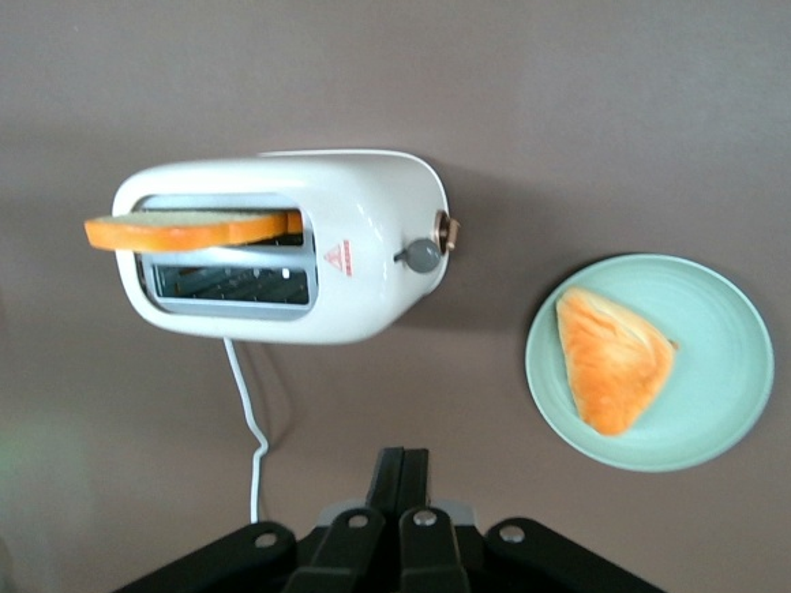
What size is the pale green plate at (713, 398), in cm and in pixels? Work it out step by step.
True size ≈ 20.4 cm
Edge pixels: (525, 362), (773, 362)
Size in the image = 773 - 525 = 248 px
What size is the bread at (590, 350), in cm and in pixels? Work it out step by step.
True size ≈ 10.6 cm
Edge pixels: (557, 324), (652, 400)
Size in the image = √((652 - 557)² + (400 - 324)²) = 122 px
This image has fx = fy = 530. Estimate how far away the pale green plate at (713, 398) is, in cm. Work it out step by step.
Distance = focal length × true size / size in the image = 530 × 20.4 / 248 = 43.6 cm
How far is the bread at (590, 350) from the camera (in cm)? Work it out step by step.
Distance = focal length × true size / size in the image = 530 × 10.6 / 122 = 46.0 cm
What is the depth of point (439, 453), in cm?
54.5
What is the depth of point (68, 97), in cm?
55.3
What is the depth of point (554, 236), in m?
0.462
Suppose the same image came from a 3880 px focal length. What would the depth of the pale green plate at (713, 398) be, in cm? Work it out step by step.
Distance = focal length × true size / size in the image = 3880 × 20.4 / 248 = 319.2 cm
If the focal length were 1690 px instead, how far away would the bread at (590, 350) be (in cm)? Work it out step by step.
Distance = focal length × true size / size in the image = 1690 × 10.6 / 122 = 146.8 cm
